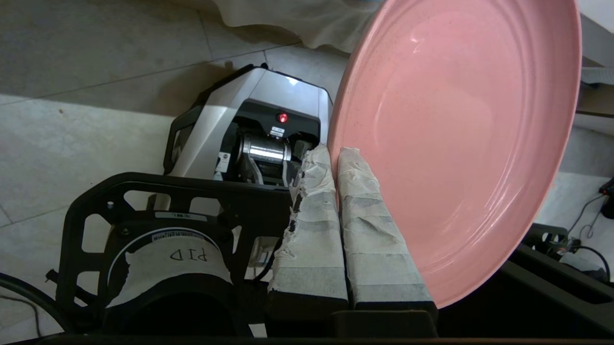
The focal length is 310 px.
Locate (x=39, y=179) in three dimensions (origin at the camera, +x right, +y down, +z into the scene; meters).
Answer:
(-0.814, 0.010, 0.935)

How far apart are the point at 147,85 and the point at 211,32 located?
0.261 meters

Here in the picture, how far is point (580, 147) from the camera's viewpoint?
219.3 cm

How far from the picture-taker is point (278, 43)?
110.3cm

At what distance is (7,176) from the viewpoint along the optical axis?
89.7 centimetres

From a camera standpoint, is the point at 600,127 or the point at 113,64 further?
the point at 600,127

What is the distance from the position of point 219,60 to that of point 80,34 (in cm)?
38.4

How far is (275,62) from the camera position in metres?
1.120

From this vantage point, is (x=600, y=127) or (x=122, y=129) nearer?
(x=122, y=129)

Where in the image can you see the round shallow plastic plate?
(455, 144)

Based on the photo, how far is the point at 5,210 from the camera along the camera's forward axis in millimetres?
925

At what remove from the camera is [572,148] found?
2144mm

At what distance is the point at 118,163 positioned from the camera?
40.08 inches

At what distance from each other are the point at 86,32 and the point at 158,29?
7.36 inches

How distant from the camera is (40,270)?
3.363 ft

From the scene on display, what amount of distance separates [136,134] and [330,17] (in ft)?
2.368

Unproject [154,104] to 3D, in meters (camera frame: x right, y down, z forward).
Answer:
(-0.496, -0.234, 1.002)

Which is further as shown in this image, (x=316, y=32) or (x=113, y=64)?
(x=113, y=64)
